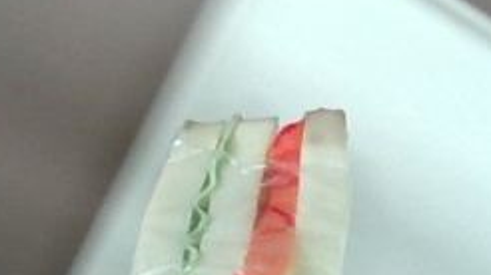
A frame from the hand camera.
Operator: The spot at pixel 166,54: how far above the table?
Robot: 0.0 cm
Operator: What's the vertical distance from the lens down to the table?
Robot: 31.2 cm
